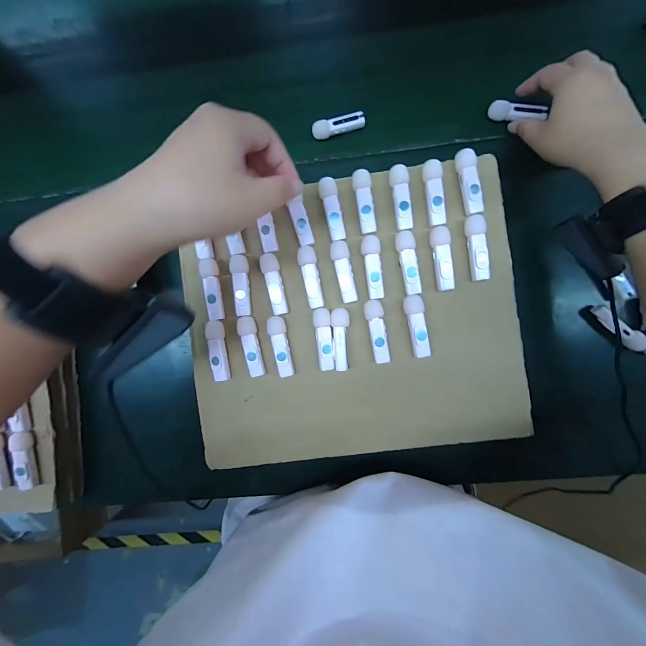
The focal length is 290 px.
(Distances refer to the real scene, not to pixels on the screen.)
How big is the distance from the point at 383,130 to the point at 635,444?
1.529ft

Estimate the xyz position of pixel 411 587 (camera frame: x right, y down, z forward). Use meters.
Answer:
(0.064, 0.190, 0.209)

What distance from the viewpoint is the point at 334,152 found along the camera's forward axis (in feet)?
1.236

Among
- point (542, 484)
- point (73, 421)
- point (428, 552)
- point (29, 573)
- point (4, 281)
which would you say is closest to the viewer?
point (4, 281)

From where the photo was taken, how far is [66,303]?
14.9 centimetres

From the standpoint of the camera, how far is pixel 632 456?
315mm

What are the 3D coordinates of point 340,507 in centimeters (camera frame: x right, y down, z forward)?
(1.5, 16.5, 26.0)

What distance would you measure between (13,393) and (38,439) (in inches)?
9.66

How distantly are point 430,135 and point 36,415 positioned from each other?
58.5 cm

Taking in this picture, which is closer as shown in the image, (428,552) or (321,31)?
(428,552)

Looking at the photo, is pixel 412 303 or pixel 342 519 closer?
pixel 342 519

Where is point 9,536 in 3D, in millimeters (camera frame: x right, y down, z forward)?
(-902, 613, 835)

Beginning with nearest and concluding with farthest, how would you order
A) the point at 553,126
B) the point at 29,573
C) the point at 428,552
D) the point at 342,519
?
1. the point at 428,552
2. the point at 342,519
3. the point at 553,126
4. the point at 29,573

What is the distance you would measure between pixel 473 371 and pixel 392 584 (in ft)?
0.653

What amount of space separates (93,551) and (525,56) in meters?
1.784

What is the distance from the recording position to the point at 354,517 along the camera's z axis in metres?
0.252

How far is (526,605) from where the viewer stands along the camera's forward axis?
181 mm

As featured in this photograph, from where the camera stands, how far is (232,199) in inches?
7.16

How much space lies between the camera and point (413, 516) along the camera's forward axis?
0.253 meters

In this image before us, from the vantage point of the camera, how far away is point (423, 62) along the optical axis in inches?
17.81

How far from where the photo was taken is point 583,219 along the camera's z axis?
28.4 cm

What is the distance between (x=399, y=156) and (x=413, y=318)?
8.28 inches

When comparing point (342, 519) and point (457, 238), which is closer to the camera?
point (342, 519)
